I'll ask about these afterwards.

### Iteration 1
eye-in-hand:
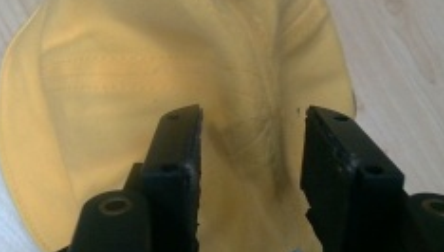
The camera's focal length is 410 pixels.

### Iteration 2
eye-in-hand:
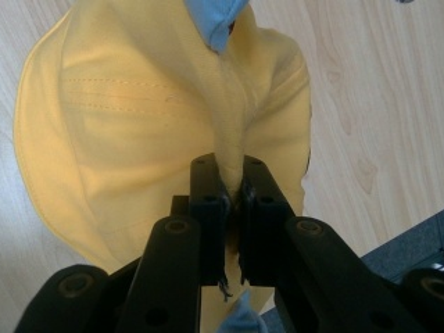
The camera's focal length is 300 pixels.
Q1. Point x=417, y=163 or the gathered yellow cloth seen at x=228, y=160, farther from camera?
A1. I'd go with point x=417, y=163.

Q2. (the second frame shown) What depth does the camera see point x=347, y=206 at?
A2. Roughly 32.0 cm from the viewpoint.

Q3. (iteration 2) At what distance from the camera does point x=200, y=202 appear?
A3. Depth: 7.9 cm.

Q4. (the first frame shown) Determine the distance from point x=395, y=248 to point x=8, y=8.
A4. Roughly 21.6 cm in a straight line.

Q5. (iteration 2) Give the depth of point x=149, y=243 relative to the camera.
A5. Depth: 6.5 cm.

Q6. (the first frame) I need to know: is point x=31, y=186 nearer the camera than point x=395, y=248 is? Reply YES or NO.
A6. NO

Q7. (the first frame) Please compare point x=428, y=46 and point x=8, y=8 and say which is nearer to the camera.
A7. Closer: point x=8, y=8

